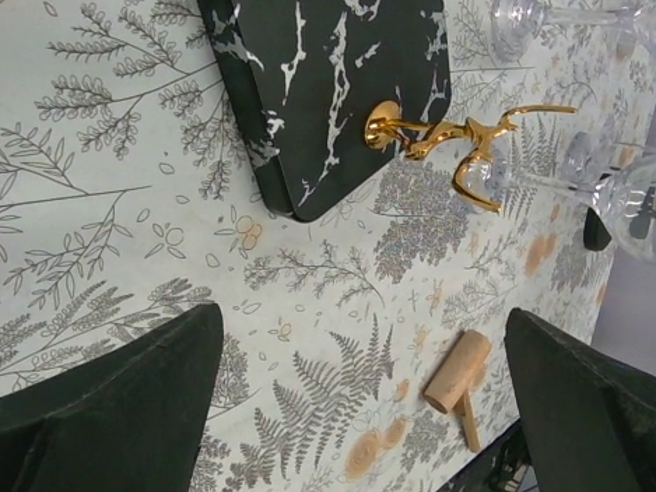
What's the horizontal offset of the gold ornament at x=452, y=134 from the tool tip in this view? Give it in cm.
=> Around 4.0 cm right.
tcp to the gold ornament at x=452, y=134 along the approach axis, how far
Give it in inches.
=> 5.1 in in the pointing direction.
